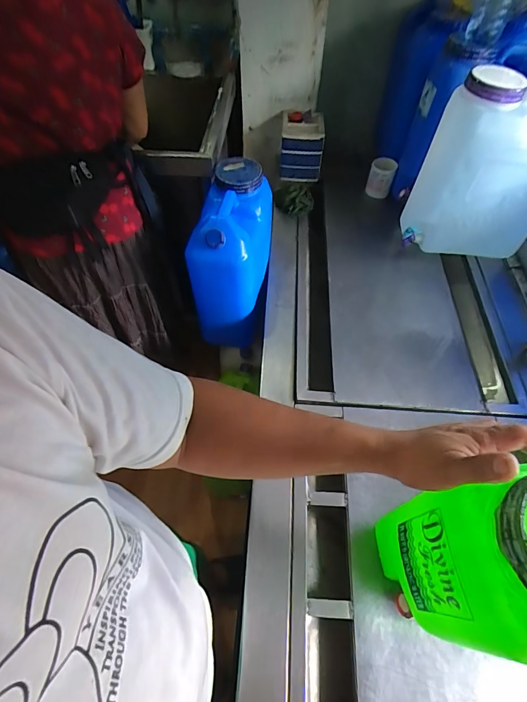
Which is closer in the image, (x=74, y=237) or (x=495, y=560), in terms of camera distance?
(x=495, y=560)

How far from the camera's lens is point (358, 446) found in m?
0.355

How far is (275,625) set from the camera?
63.4cm

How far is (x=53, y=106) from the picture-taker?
30.71 inches

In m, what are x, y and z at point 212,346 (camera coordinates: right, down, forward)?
(-0.153, -0.013, 1.115)

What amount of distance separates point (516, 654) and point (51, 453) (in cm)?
42.6

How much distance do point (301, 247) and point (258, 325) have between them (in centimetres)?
28.3

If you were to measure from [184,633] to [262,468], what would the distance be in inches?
6.12

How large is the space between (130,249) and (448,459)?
87.3cm

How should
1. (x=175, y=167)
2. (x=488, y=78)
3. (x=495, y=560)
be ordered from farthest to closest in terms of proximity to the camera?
(x=175, y=167)
(x=488, y=78)
(x=495, y=560)

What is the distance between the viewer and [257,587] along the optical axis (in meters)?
0.678

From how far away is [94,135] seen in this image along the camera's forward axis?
83.8 cm

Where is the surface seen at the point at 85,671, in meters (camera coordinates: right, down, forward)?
(-0.118, 0.212, 0.246)

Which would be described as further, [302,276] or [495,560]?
[302,276]

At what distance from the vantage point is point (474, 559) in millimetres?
352

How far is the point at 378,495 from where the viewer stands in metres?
0.704

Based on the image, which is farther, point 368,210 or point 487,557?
point 368,210

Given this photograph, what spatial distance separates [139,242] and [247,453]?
0.772 m

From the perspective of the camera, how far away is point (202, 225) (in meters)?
0.825

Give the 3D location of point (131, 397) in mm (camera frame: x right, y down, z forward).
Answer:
(-104, 37, 294)

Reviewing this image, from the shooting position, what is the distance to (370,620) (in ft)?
1.992

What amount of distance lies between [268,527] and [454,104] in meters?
0.930

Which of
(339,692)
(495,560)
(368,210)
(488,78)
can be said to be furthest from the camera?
(368,210)
